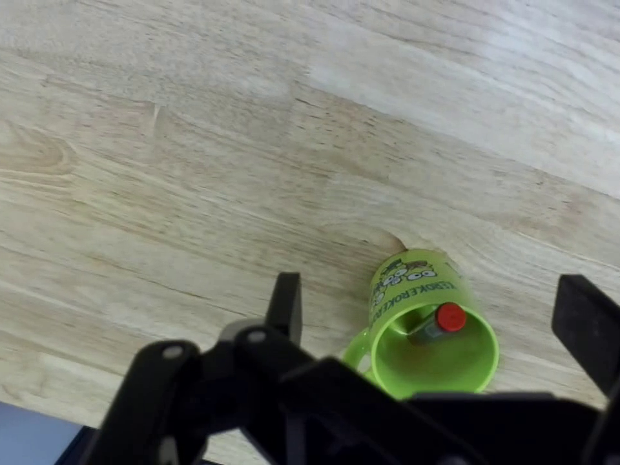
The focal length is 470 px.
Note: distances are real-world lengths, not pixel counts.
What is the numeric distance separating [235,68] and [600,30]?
262mm

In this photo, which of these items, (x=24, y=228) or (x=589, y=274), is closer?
(x=589, y=274)

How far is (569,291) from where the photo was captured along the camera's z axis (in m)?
0.145

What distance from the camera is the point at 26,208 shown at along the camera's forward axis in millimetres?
407

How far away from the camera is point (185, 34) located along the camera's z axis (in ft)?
1.148

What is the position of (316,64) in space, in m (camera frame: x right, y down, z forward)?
(0.005, -0.123, 0.348)

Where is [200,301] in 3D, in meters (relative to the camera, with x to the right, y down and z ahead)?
(-0.095, 0.060, 0.422)

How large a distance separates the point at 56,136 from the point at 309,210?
8.06 inches

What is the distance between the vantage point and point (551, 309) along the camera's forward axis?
394 mm

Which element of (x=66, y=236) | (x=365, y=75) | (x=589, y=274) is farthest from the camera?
(x=66, y=236)

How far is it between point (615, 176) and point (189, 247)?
0.346m

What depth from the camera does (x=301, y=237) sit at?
394mm

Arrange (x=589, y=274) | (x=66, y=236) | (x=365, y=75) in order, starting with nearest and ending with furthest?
1. (x=365, y=75)
2. (x=589, y=274)
3. (x=66, y=236)

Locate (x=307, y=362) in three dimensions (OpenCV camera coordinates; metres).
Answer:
(0.000, 0.028, 0.101)

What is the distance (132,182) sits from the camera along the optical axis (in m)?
0.391

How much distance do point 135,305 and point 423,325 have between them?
254 mm

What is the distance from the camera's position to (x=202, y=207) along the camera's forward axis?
393 millimetres

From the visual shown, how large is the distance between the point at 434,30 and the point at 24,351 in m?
0.449

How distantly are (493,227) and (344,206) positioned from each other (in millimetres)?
122

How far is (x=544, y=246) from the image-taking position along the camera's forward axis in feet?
1.236

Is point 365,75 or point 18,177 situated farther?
point 18,177

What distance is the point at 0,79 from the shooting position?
1.225 ft
